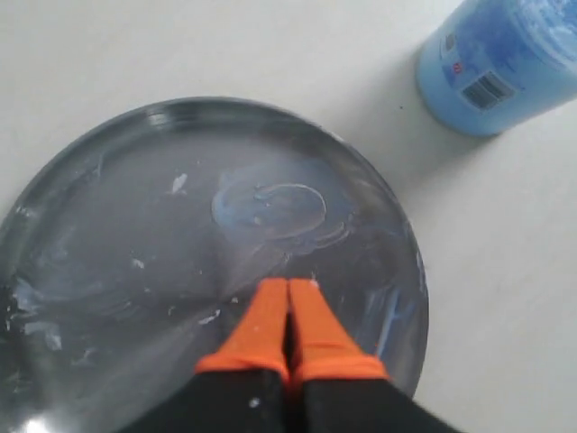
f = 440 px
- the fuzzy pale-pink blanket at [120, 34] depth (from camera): not in this picture
- line length the surface at [380, 416] to the surface at [353, 379]: 1 centimetre
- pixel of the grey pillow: can't see any grey pillow
- the plate at [135, 271] z-depth: 28 centimetres
